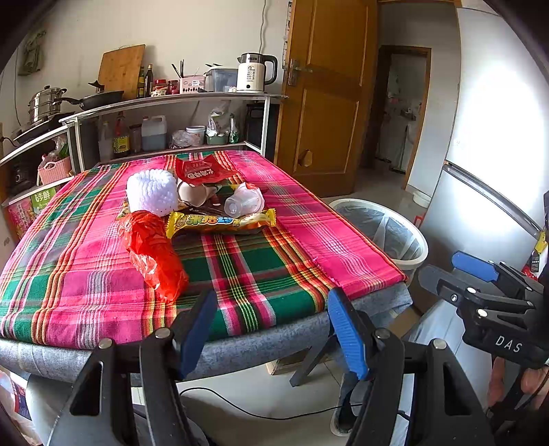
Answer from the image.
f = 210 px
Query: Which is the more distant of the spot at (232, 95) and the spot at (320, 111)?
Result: The spot at (320, 111)
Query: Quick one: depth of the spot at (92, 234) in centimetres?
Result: Approx. 22.0 cm
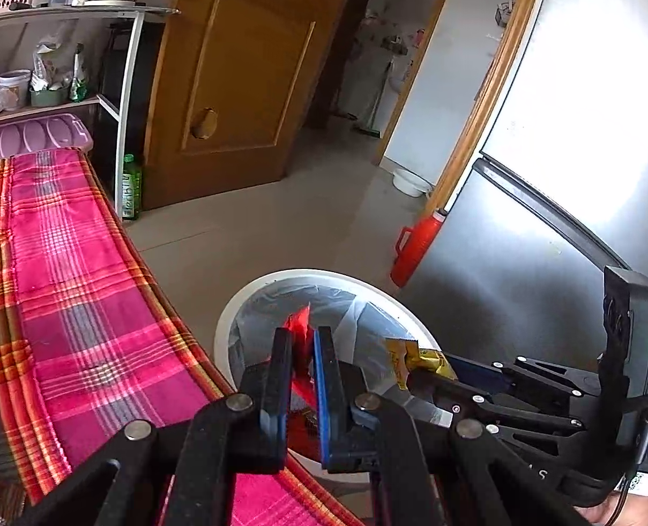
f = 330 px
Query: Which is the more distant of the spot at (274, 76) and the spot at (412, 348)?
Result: The spot at (274, 76)
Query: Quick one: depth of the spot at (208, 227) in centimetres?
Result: Approx. 116.3 cm
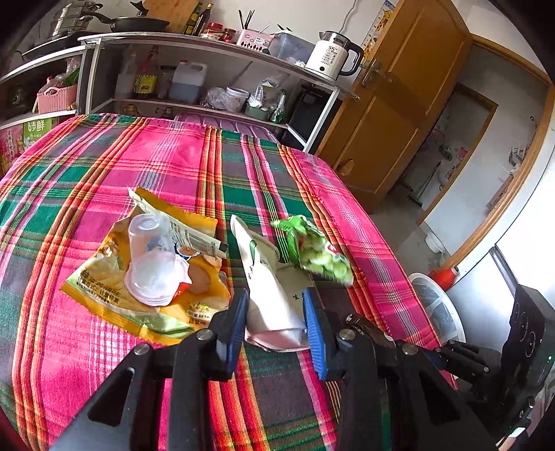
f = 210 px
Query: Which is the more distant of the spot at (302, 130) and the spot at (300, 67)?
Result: The spot at (302, 130)
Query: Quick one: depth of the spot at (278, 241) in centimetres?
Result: Approx. 20.7 cm
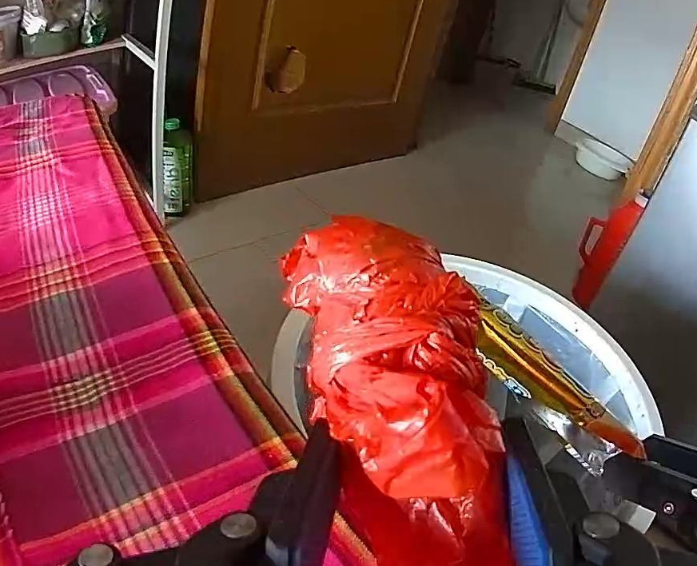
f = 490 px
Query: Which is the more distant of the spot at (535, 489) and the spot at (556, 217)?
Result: The spot at (556, 217)
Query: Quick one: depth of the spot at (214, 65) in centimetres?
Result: Approx. 100.2 cm
